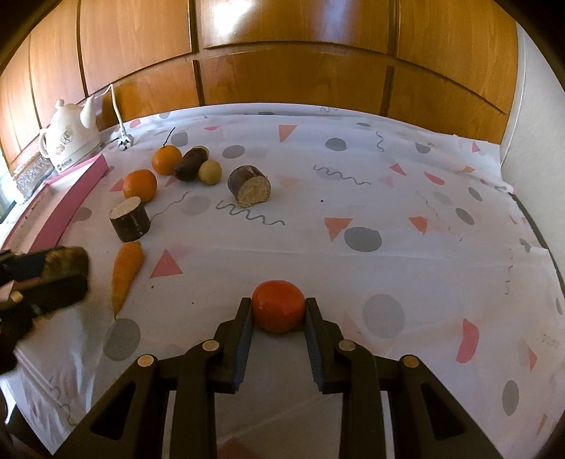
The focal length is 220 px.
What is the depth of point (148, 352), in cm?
10.0
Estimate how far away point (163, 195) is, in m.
0.21
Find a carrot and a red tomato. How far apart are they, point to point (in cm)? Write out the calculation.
Carrot: pixel (130, 257), depth ~ 13.1 cm
Red tomato: pixel (277, 302), depth ~ 10.8 cm
Offset in the image plane ~ 10.8 cm
Depth offset = 13.1 - 10.8 = 2.3 cm
Distance = sqrt(offset in the image plane**2 + depth offset**2) = sqrt(10.8**2 + 2.3**2) = 11.0 cm
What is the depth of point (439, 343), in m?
0.10
